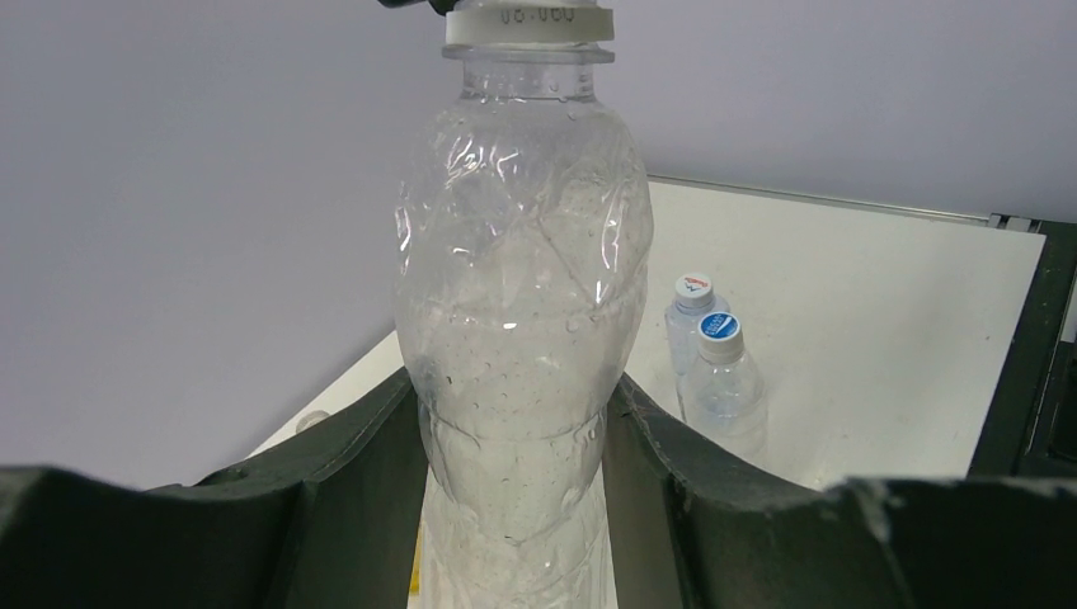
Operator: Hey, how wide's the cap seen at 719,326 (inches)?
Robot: 1.1 in
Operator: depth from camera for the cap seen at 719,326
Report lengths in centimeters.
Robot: 38.1 cm
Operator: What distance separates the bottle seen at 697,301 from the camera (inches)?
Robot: 18.0 in
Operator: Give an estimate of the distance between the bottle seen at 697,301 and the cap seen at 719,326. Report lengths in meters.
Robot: 0.079 m
